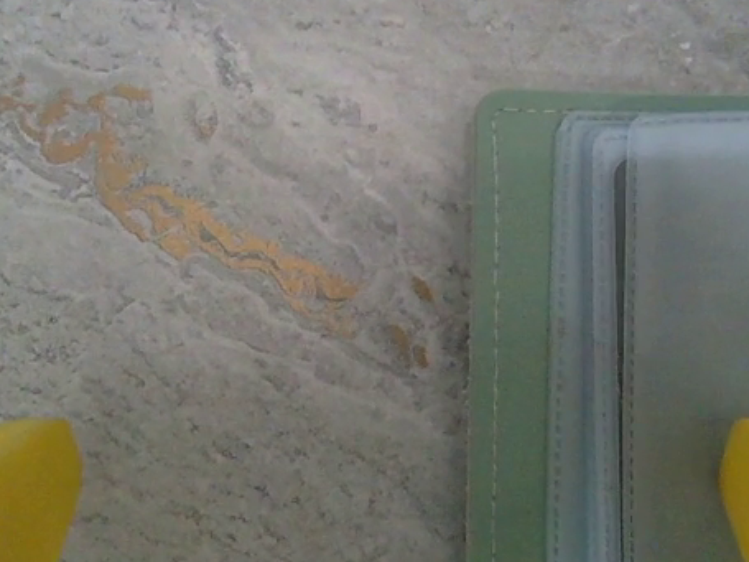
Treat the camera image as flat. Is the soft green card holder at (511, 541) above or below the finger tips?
Below.
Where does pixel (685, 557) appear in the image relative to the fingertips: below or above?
Below.
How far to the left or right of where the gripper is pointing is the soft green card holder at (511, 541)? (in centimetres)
Right by 1.8 cm.
